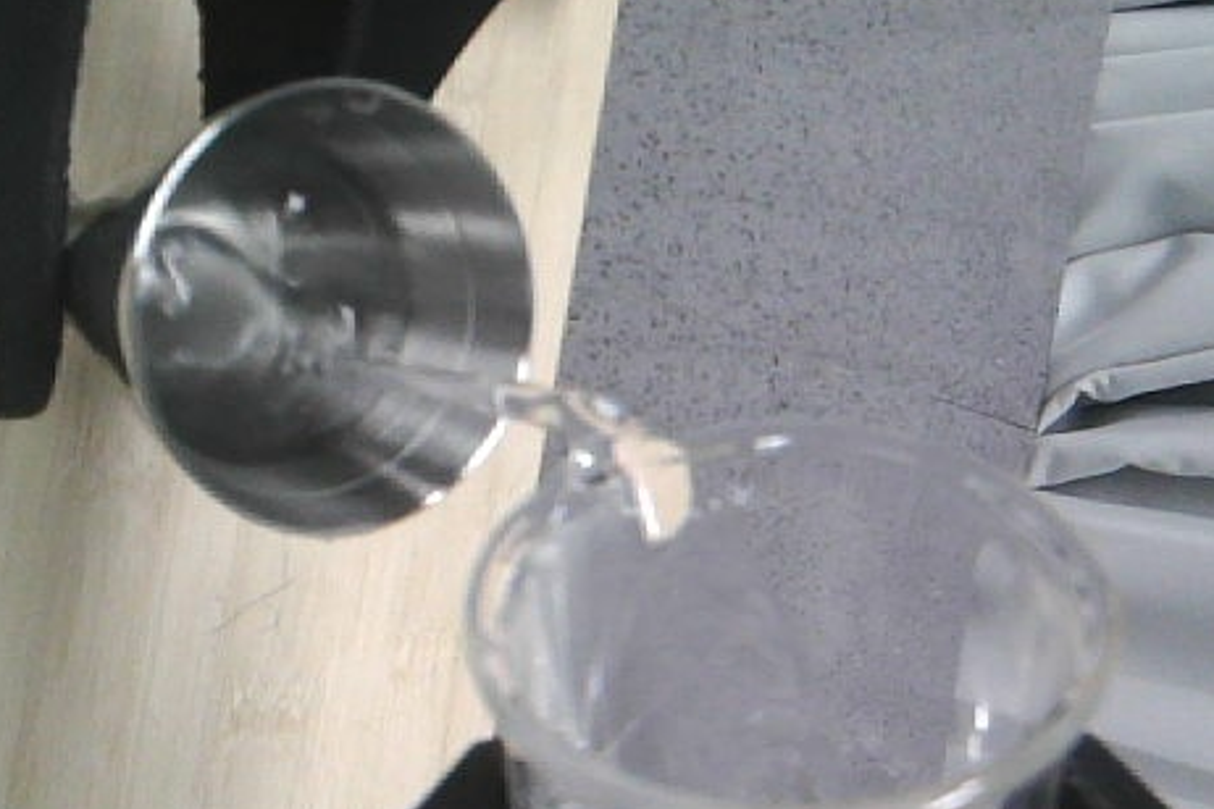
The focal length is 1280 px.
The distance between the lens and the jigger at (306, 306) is 5.7in.
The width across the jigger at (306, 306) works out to 1.7in.
